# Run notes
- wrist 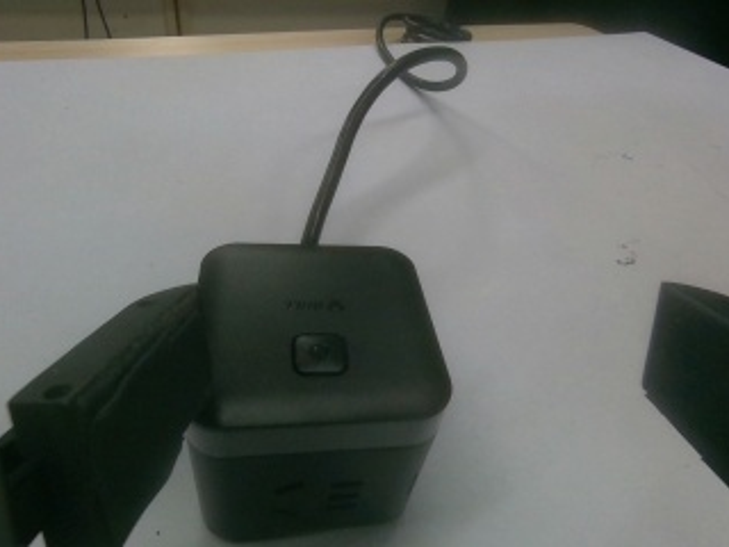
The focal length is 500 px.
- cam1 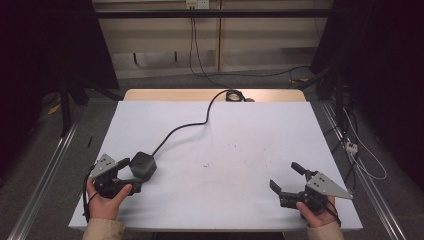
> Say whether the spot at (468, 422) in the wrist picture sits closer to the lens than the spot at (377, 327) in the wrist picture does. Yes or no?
No
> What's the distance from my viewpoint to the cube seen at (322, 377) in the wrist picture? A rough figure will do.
That's 112 mm.
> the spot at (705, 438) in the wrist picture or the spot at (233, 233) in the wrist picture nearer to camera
Should be the spot at (705, 438) in the wrist picture.
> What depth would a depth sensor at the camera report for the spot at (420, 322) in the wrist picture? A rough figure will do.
Roughly 129 mm.
